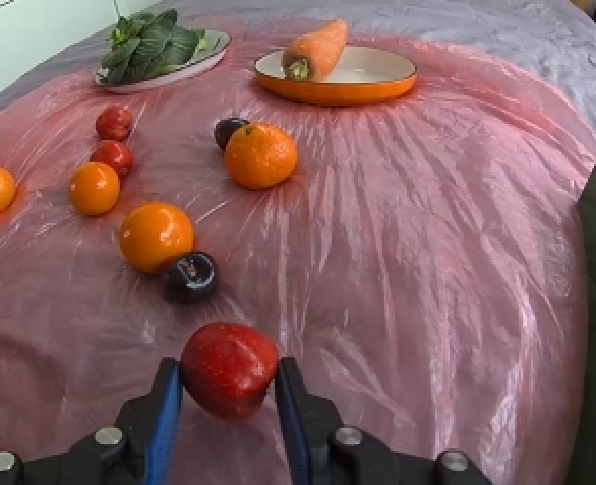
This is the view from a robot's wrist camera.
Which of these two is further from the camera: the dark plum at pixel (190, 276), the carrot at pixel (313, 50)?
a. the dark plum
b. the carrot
b

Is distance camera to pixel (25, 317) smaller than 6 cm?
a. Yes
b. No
b

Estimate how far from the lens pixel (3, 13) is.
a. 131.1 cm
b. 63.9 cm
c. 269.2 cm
b

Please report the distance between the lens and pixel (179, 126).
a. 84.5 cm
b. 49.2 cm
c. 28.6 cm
c

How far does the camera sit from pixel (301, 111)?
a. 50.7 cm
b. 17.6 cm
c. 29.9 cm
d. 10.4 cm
c

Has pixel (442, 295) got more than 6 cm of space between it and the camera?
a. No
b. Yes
b

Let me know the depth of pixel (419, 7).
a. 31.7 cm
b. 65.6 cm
b

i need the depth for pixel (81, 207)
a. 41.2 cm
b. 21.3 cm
b

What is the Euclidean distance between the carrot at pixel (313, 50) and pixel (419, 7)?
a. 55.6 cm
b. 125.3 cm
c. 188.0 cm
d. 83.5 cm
a

